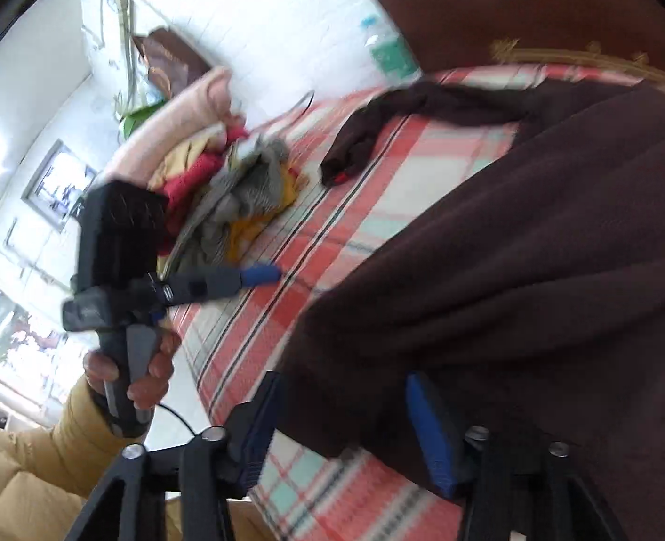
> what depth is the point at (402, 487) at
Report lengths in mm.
100 mm
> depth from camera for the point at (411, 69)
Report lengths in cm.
40.3 cm
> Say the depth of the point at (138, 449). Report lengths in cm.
5.8 cm
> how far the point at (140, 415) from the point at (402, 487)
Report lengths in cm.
17.9 cm
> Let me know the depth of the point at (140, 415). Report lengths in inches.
6.1 in
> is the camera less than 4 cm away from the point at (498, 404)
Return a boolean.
false
